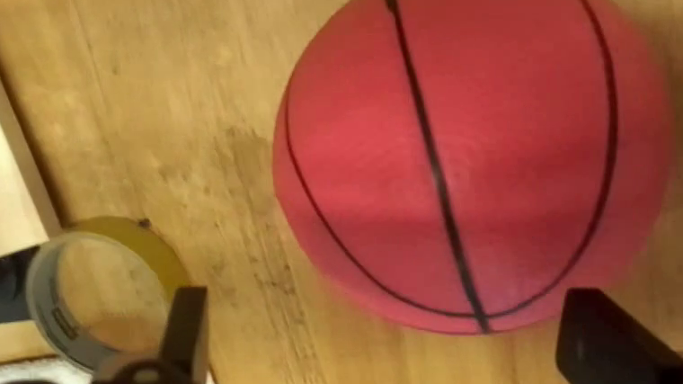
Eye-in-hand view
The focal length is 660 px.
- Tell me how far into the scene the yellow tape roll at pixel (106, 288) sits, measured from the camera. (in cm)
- About 33.7 centimeters
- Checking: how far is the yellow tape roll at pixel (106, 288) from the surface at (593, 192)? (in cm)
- About 25.1 centimeters
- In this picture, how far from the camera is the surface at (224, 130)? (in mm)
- About 299 millimeters
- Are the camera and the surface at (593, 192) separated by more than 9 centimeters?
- Yes
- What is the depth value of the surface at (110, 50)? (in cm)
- About 29.9 centimeters
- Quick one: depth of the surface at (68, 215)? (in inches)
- About 13.0 inches
